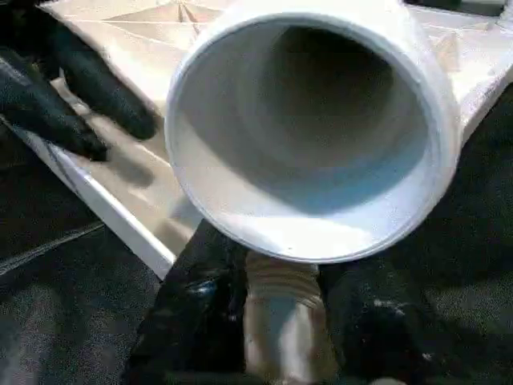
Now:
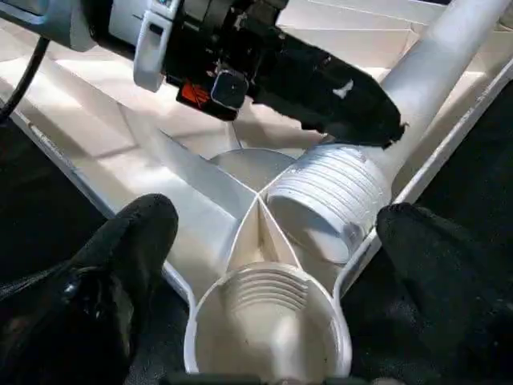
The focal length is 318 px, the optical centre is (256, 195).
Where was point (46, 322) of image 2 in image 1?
on the gripper
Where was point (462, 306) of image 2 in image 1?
on the gripper
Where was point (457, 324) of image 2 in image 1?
on the gripper
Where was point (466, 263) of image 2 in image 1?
on the gripper
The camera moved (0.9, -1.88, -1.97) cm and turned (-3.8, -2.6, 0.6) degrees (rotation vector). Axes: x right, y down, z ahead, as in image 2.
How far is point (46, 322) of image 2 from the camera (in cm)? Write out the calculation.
Same point in image 1: it moves with the camera, so can't triangulate
Depth ≈ 5.3 cm
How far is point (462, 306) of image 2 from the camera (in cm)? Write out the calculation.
Same point in image 1: it moves with the camera, so can't triangulate
Depth ≈ 6.6 cm
